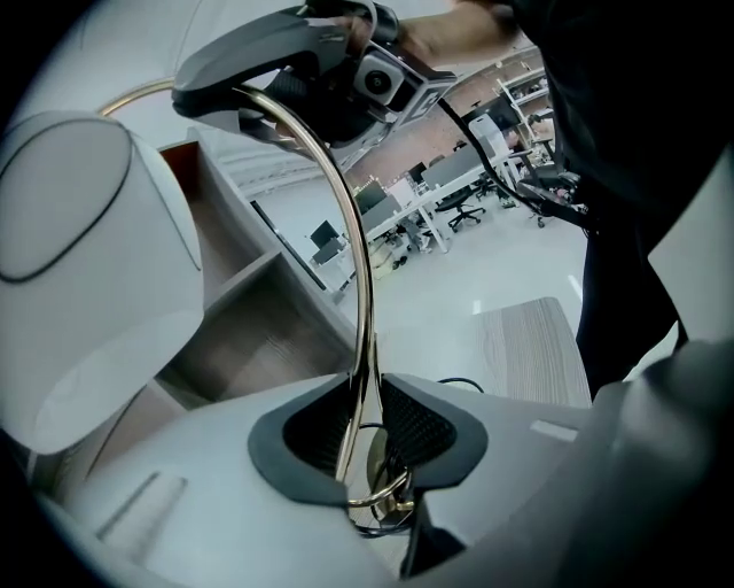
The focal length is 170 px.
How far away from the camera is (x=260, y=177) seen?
8.973 ft

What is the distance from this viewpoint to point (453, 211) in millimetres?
2981

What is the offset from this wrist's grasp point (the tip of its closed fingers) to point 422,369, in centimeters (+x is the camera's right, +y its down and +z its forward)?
(8.4, 7.8, 15.9)

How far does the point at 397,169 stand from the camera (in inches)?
150.30

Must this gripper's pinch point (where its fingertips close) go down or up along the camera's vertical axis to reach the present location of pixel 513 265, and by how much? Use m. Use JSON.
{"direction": "up", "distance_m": 0.273}

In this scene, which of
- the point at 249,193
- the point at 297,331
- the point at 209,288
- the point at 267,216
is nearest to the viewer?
the point at 209,288

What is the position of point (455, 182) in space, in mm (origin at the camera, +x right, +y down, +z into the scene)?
(973, -1204, 1613)

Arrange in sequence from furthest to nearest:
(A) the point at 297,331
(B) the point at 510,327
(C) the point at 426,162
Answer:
(C) the point at 426,162 → (A) the point at 297,331 → (B) the point at 510,327

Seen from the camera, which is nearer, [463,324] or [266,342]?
[463,324]

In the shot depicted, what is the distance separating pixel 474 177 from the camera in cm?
151.8

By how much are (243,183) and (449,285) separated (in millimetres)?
3760

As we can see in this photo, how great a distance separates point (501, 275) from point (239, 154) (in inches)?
134.63

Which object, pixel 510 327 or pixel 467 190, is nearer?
pixel 510 327

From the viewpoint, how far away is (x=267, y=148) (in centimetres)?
202.6

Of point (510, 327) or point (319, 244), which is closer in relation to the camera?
point (510, 327)

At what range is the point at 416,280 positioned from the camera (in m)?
2.172

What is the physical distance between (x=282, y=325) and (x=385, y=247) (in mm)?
2873

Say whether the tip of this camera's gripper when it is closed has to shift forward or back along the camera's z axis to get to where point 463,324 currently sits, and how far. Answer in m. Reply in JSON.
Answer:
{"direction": "forward", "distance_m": 0.167}

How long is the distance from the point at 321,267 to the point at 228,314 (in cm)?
324.2

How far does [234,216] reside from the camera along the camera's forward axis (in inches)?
10.79

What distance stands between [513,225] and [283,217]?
394.0 cm

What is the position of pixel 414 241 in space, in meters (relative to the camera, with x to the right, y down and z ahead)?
(0.724, -0.760, 2.579)

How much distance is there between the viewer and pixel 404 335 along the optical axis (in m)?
0.357

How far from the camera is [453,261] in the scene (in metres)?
1.959

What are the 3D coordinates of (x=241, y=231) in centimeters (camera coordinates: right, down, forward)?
(-25.3, -11.9, 29.2)

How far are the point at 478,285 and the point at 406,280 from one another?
42.02 inches

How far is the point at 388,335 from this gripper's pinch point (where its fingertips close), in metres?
0.286
